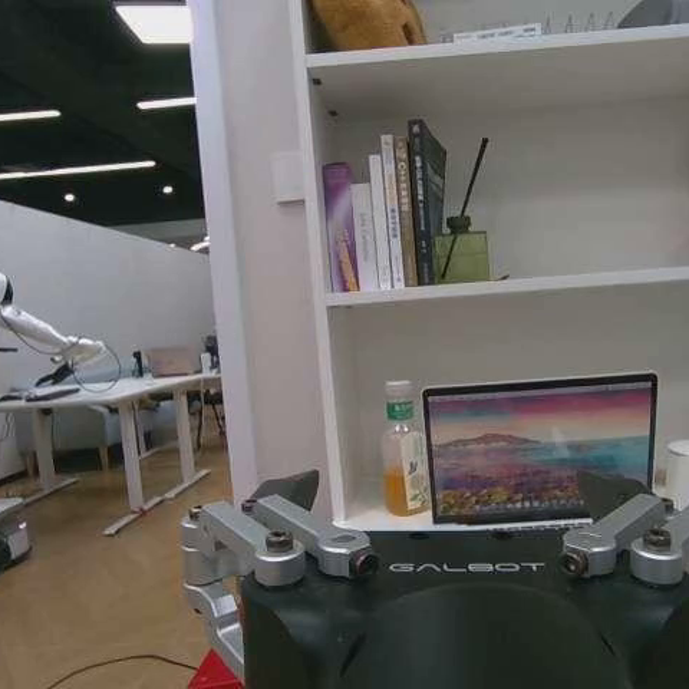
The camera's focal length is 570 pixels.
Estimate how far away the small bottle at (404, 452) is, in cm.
85.9
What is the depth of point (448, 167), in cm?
104.9
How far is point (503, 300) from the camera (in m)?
1.059
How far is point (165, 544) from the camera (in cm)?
277.8
